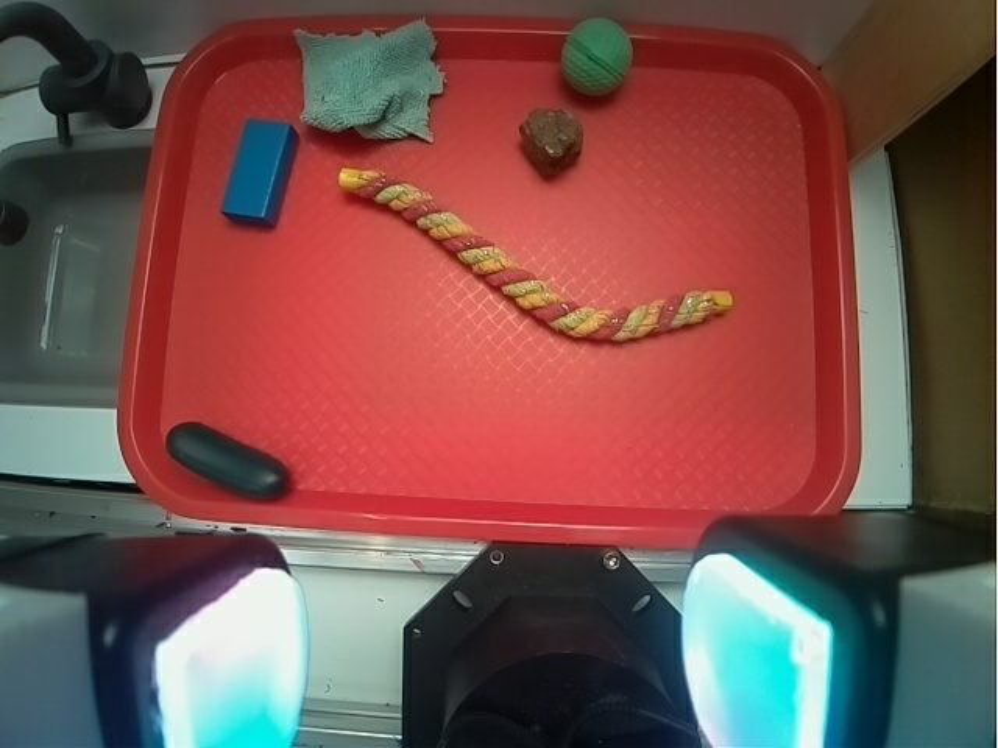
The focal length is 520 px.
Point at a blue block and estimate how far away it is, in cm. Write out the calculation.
Position in the image: (259, 170)
Edges: (234, 165), (288, 179)
Span in the image = √((288 - 234)² + (179 - 165)²) = 56 px
Physical span ≈ 3.7 cm
Distance = focal length × physical span / span in the image = 520 × 3.7 / 56 = 34.4 cm
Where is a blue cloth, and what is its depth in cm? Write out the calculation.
Position in the image: (371, 78)
Edges: (304, 90), (445, 80)
Span in the image = √((445 - 304)² + (90 - 80)²) = 141 px
Physical span ≈ 9.4 cm
Distance = focal length × physical span / span in the image = 520 × 9.4 / 141 = 34.7 cm
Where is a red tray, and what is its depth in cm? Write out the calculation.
Position in the image: (468, 507)
Edges: (137, 264), (854, 295)
Span in the image = √((854 - 137)² + (295 - 264)²) = 718 px
Physical span ≈ 45.5 cm
Distance = focal length × physical span / span in the image = 520 × 45.5 / 718 = 33.0 cm
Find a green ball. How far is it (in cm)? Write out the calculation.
Position in the image: (598, 56)
Edges: (562, 56), (632, 56)
Span in the image = 632 - 562 = 70 px
Physical span ≈ 4.4 cm
Distance = focal length × physical span / span in the image = 520 × 4.4 / 70 = 32.7 cm
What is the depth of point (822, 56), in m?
0.33
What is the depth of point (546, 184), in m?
0.33
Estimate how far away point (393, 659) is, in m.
0.32
